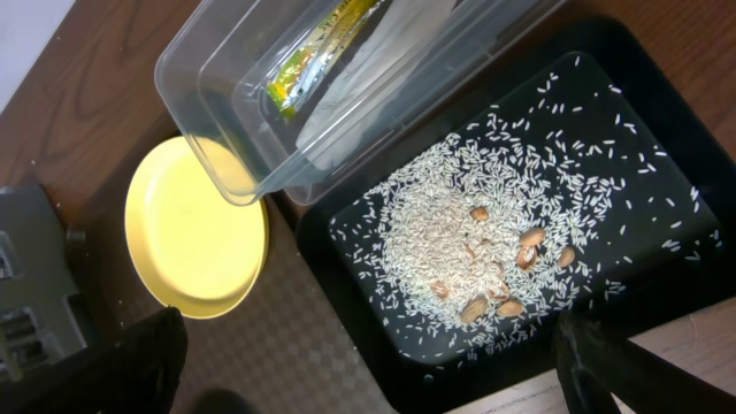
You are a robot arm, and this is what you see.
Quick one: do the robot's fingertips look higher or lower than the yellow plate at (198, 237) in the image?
lower
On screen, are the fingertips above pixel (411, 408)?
yes
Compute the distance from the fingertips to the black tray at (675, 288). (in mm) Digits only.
256
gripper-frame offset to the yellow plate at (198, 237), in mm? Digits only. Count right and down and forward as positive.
(-179, 124, 272)
